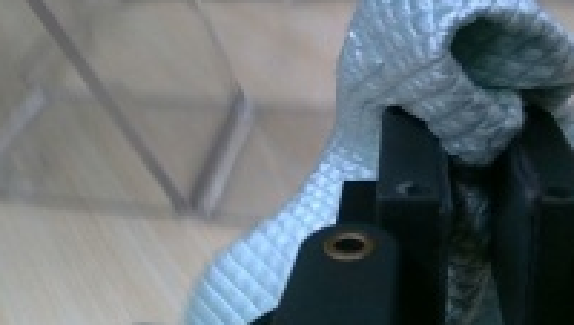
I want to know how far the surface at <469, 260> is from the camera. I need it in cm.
The camera is 9.2 centimeters from the surface at <469, 260>.
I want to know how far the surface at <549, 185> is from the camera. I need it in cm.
The camera is 7.1 centimeters from the surface at <549, 185>.
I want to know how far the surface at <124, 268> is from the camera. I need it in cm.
The camera is 17.9 centimeters from the surface at <124, 268>.
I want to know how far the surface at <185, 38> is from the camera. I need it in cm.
The camera is 23.9 centimeters from the surface at <185, 38>.
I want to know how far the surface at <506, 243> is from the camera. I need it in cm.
The camera is 8.0 centimeters from the surface at <506, 243>.
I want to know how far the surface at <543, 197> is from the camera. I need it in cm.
The camera is 6.8 centimeters from the surface at <543, 197>.
